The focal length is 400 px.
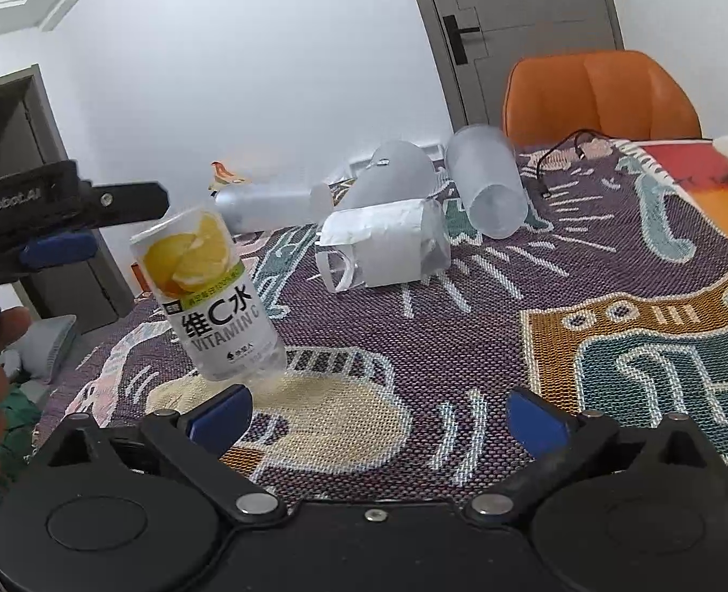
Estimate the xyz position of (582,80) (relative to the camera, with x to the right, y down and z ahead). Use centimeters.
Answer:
(49.1, -48.8, 71.1)

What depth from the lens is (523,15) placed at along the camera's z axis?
1306mm

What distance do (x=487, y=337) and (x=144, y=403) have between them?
270mm

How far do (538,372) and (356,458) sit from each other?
10.7cm

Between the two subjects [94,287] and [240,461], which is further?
[94,287]

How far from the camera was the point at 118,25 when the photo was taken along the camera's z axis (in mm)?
1653

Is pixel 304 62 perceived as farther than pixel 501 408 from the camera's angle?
Yes

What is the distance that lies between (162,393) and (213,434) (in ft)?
0.750

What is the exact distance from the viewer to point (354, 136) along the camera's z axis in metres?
1.827

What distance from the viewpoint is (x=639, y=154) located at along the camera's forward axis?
0.415 metres

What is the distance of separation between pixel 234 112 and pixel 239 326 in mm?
2005

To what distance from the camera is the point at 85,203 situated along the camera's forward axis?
12.2cm

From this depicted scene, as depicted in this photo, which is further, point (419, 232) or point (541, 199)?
point (541, 199)

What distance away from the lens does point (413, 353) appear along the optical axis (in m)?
0.251

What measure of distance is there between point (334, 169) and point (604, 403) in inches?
75.61

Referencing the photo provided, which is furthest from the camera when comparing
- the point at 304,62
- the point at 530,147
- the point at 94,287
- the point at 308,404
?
the point at 94,287

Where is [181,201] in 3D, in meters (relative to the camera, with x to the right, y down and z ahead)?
(-1.130, -0.580, 2.241)

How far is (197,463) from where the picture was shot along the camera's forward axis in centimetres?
6.7

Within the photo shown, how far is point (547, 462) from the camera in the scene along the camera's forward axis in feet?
0.219

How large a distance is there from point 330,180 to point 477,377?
6.115 feet

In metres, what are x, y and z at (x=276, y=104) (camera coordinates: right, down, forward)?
(-0.442, -0.955, 1.810)

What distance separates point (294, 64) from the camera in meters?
1.682

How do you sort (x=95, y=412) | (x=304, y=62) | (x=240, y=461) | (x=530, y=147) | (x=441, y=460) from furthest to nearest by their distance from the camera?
(x=304, y=62) > (x=530, y=147) > (x=95, y=412) > (x=240, y=461) > (x=441, y=460)
